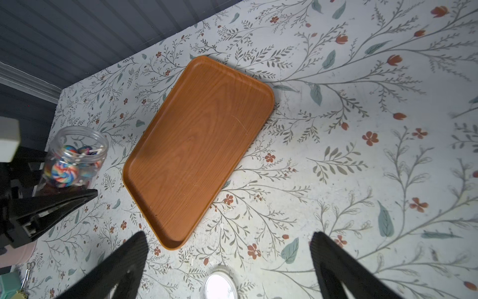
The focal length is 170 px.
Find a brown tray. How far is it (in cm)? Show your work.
Location: (211, 116)
Endpoints: (145, 218), (240, 72)
Apparent size = √((240 − 145)² + (218 − 72)²) = 174 px
Actual size ≈ 30.8 cm
Distance from the camera = focal length × actual size / apparent size = 170 × 30.8 / 174 = 30.1 cm
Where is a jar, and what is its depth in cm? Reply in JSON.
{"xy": [75, 158], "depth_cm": 19.6}
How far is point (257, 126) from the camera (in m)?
0.274
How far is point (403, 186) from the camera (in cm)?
18.9
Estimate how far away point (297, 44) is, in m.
0.283
